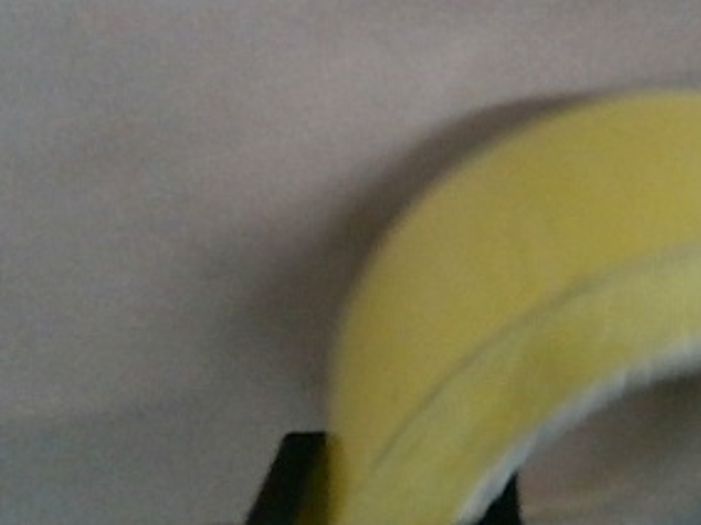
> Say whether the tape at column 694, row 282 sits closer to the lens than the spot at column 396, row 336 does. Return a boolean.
True
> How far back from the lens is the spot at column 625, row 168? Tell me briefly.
Roughly 13.6 cm.
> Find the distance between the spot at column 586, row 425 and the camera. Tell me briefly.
Close to 18.3 cm.
